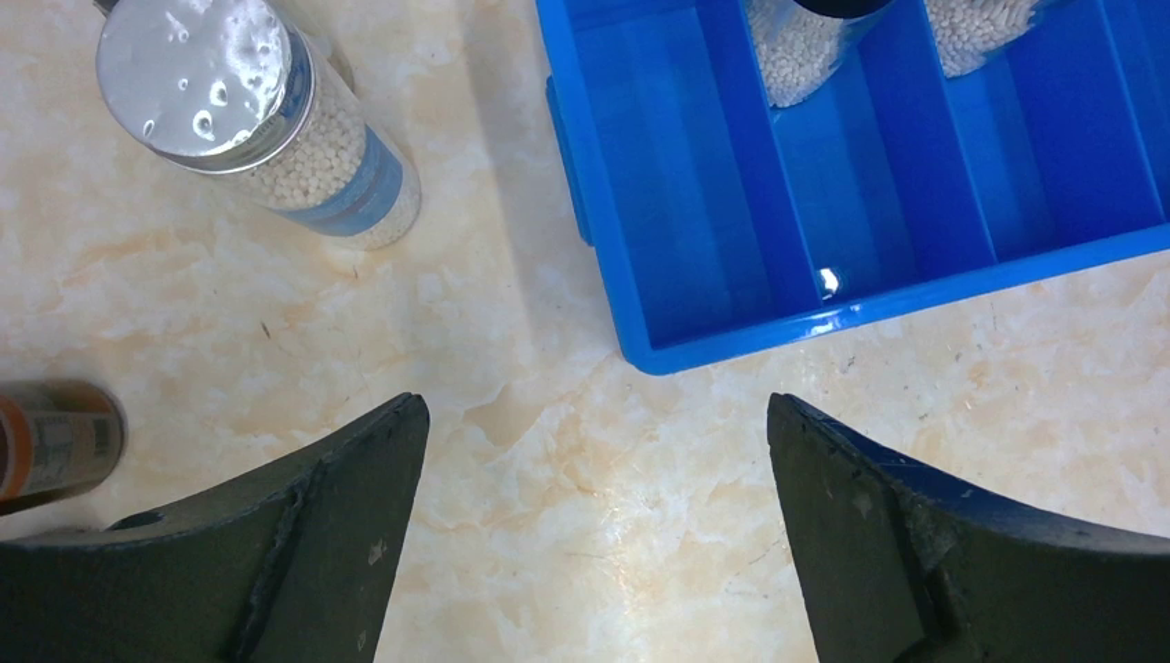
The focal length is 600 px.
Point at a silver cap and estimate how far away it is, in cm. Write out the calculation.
Location: (196, 55)
Opposite edges: (100, 83), (287, 83)
Size in pixels = 287 - 100 = 187 px
Physical size ≈ 5.3 cm
Depth = focal length × physical size / size in pixels = 600 × 5.3 / 187 = 17.0 cm
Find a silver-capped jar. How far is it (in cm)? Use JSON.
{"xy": [225, 93], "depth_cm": 17.1}
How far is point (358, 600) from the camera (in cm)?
10.6
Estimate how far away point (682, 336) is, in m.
0.32
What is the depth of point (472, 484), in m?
0.32
